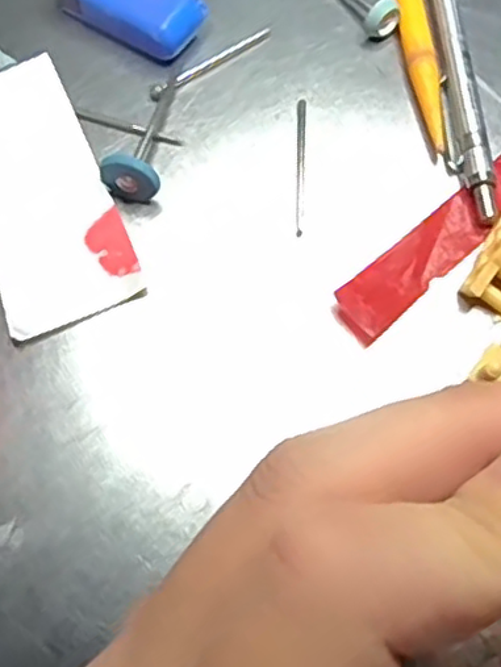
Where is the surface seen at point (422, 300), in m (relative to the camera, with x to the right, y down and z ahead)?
(0.047, -0.009, 0.206)

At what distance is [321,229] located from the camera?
0.211m

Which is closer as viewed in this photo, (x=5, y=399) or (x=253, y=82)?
(x=5, y=399)

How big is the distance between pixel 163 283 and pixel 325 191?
0.053m

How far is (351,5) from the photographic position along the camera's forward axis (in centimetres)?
23.5

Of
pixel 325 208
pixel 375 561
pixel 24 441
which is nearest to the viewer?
pixel 375 561

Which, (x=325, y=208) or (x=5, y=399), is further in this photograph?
(x=325, y=208)

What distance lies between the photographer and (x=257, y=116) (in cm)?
22.1

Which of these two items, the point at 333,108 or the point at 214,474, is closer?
the point at 214,474

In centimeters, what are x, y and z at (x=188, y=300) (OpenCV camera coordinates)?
(-1.6, -0.9, 20.4)

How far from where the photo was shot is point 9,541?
7.23 inches

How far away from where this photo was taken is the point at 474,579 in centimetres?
9.3

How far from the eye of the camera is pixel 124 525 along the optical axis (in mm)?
185

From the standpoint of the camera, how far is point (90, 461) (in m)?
0.189

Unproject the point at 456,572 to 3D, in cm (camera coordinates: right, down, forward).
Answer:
(2.5, 2.8, 9.3)

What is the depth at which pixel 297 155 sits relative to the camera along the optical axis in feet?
0.713

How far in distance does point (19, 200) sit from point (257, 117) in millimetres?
72

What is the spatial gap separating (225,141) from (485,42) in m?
0.089

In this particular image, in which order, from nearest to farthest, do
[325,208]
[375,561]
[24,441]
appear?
[375,561] < [24,441] < [325,208]

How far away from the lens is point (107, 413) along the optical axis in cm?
19.3

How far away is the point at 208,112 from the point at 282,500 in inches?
5.94

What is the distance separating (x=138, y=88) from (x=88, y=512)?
0.122 meters

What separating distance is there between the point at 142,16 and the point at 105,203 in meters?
0.058
